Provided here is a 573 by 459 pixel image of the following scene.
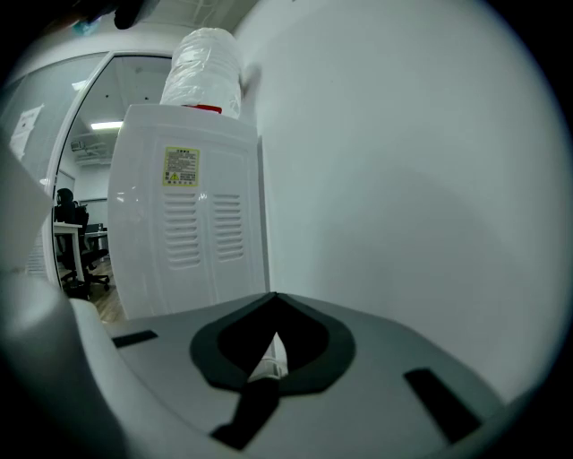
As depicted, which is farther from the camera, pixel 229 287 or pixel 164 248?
pixel 229 287

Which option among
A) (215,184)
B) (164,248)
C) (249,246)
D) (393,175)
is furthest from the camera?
(249,246)

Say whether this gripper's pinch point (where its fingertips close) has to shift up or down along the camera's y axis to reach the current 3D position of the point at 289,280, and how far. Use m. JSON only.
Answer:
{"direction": "down", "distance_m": 0.040}

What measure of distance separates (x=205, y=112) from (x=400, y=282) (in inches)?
15.39

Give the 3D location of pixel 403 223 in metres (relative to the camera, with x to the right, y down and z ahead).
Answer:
(0.109, -0.004, 0.100)

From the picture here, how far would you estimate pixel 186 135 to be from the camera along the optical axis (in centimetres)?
17.4

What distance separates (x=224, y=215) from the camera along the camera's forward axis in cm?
22.7

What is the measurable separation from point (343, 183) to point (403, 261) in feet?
0.345

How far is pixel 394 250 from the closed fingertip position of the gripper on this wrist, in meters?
0.117

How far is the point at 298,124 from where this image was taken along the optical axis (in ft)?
0.609

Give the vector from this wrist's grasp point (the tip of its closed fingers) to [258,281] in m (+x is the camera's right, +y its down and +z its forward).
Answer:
(-0.047, 0.057, 0.163)

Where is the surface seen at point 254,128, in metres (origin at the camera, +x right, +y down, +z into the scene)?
(-0.066, -0.224, 0.261)

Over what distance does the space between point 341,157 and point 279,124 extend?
0.513ft

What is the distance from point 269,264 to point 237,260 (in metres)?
0.071

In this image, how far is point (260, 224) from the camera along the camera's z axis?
282 mm

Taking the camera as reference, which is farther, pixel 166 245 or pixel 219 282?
pixel 219 282

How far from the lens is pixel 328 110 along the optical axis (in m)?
0.144

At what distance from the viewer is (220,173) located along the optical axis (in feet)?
0.716

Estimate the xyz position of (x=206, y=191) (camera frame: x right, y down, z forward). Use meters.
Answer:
(-0.131, -0.062, 0.206)

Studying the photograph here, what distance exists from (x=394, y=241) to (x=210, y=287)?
273 millimetres

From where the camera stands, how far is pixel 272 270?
0.275m

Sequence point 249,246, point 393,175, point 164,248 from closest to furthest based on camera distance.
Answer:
point 393,175 < point 164,248 < point 249,246

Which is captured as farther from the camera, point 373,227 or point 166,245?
point 166,245

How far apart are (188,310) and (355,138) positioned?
339 millimetres

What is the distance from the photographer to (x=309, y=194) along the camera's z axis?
189mm

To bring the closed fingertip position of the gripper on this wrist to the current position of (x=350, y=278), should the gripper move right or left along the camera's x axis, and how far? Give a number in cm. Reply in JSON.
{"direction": "right", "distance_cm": 8.6}

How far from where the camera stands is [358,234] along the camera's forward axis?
0.138 m
